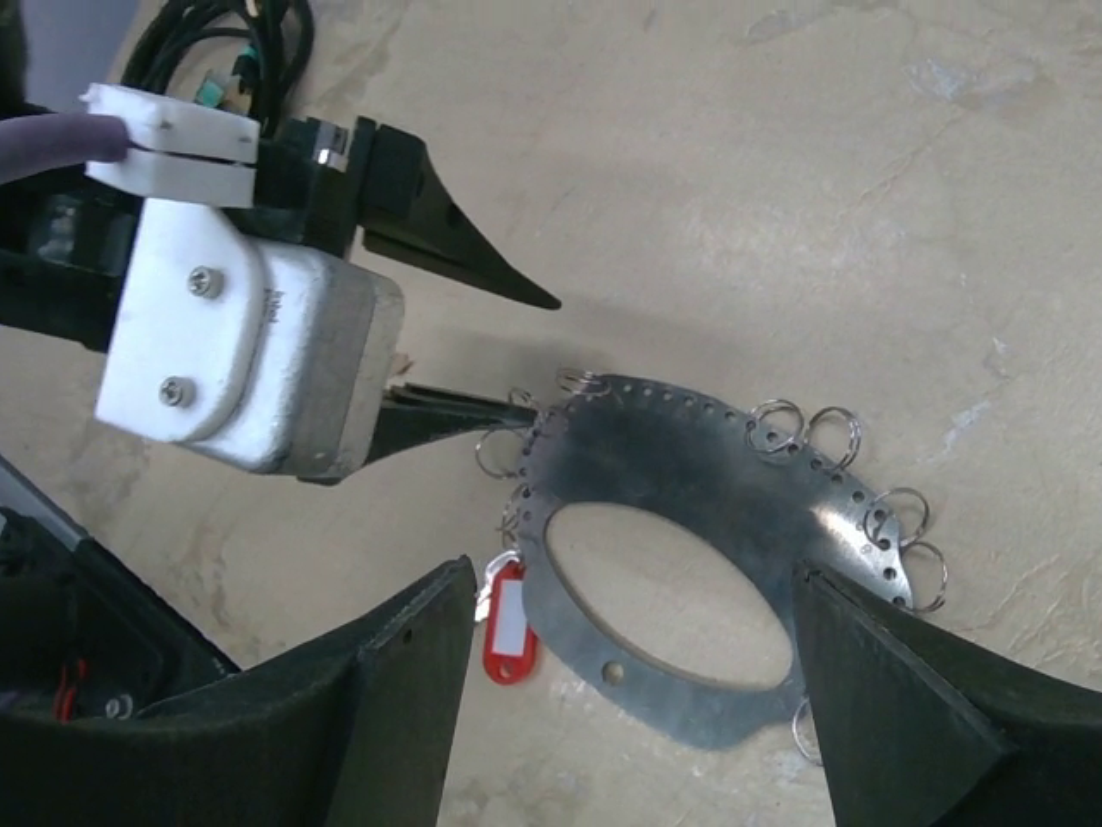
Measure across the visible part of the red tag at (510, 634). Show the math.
True size ~ 4.9 cm
Opposite edges: (510, 562), (510, 684)
Apparent size = 684 - 562 = 122 px
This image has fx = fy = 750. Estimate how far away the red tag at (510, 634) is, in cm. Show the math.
Distance = focal length * true size / apparent size = 750 * 4.9 / 122 = 30.1 cm
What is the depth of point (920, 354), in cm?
26.3
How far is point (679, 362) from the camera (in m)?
0.304
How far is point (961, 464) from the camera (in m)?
0.249
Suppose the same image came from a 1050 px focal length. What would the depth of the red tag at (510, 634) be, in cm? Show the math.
Distance = focal length * true size / apparent size = 1050 * 4.9 / 122 = 42.2 cm
